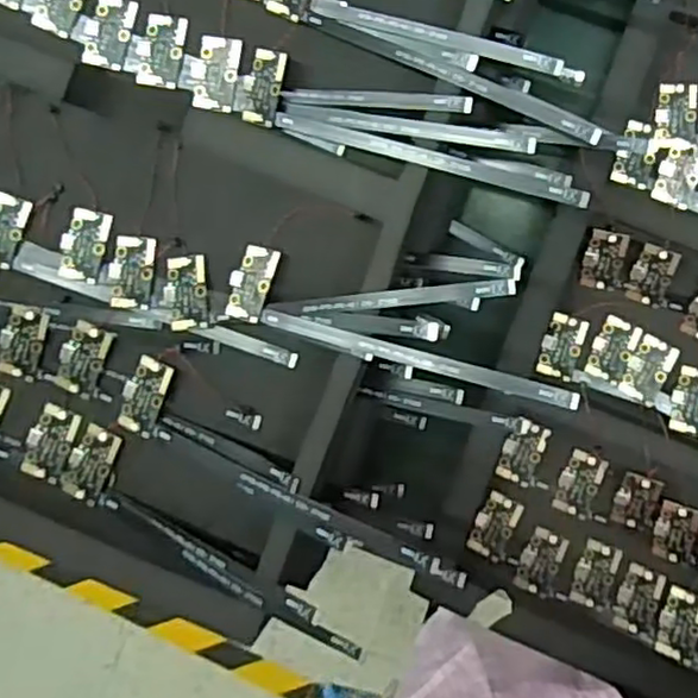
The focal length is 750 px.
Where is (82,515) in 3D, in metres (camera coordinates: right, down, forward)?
(-0.129, 0.079, 0.419)

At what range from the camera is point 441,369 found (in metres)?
0.336

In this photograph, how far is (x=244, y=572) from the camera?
15.29 inches

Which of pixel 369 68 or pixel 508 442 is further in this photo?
pixel 508 442

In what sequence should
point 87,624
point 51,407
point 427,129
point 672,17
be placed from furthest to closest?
point 87,624 → point 51,407 → point 672,17 → point 427,129

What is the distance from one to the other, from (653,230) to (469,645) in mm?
305

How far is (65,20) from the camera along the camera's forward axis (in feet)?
1.292

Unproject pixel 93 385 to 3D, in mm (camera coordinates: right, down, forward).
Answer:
(-128, 15, 416)

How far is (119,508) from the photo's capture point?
41.9cm

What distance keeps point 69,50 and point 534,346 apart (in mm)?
295

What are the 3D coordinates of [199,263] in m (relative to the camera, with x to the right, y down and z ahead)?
(-0.074, -0.045, 0.394)

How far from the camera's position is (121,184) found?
402 mm

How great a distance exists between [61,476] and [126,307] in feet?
0.304

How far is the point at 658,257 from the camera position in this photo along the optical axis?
1.283ft

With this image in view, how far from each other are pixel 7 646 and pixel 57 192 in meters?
1.249

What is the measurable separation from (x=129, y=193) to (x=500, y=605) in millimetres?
301

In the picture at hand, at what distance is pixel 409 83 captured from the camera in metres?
0.332

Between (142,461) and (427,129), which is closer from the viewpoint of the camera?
(427,129)

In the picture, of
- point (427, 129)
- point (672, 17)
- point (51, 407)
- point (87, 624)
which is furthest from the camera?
point (87, 624)

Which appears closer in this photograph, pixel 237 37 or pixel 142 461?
pixel 237 37

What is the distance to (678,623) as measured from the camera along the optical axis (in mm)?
430

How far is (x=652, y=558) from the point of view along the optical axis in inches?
17.02

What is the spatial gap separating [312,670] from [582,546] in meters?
0.987
